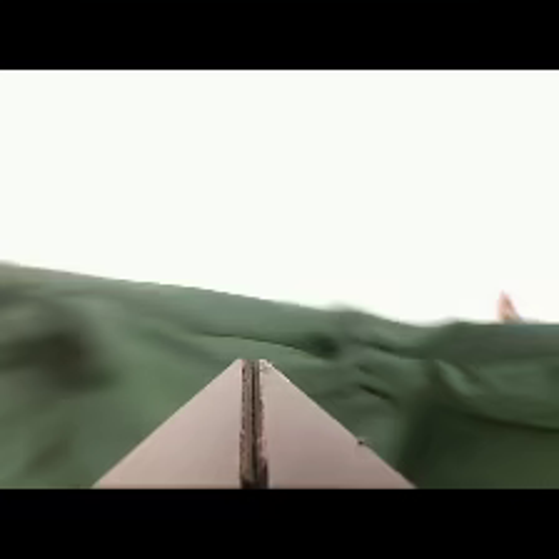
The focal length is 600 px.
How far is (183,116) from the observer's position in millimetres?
409

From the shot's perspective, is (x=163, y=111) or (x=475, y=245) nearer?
(x=163, y=111)

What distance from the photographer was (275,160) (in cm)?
45.8

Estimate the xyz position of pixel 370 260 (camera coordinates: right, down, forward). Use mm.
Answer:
(96, -25, 524)

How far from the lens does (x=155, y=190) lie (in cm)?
40.1

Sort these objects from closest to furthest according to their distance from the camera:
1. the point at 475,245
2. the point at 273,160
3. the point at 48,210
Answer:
the point at 48,210 < the point at 273,160 < the point at 475,245

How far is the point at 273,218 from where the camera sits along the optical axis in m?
0.46

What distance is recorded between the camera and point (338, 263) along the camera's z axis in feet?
1.65

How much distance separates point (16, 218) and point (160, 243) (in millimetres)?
95

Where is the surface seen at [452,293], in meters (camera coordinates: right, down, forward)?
(0.191, 0.004, 0.594)

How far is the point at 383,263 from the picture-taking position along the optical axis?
1.749 ft

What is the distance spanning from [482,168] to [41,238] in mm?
407

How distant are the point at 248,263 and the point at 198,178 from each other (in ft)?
0.24

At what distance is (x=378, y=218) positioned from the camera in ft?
1.72

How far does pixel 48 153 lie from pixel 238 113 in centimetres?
14.3

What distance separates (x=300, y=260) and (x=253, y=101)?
0.13 meters

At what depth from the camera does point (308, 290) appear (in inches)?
19.07

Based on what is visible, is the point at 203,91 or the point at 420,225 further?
the point at 420,225

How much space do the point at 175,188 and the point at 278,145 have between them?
9.5cm

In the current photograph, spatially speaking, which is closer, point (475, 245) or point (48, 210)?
point (48, 210)

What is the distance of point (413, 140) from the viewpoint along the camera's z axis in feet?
1.73

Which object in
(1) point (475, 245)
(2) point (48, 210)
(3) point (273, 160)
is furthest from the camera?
(1) point (475, 245)

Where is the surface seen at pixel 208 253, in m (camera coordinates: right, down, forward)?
(-0.037, -0.026, 0.428)
